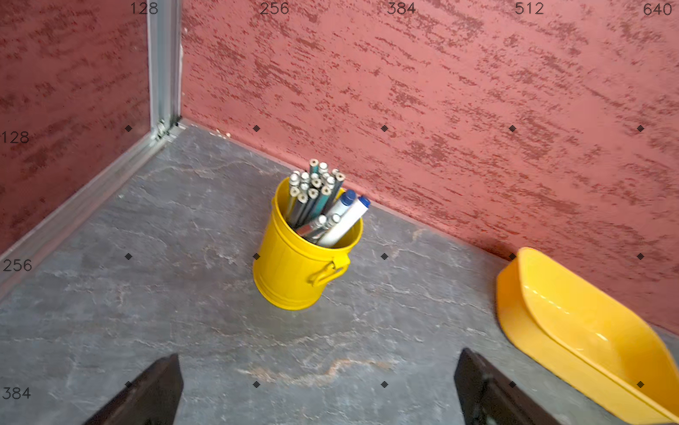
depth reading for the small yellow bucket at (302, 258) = 0.273 metres.
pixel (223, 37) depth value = 0.412 metres.
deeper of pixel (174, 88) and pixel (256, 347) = Pixel (174, 88).
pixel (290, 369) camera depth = 0.296 metres.
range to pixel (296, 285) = 0.302 metres.
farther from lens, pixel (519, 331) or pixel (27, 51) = Pixel (519, 331).
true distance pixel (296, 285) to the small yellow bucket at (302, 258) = 0.044 metres.
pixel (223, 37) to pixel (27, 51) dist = 0.231 metres.
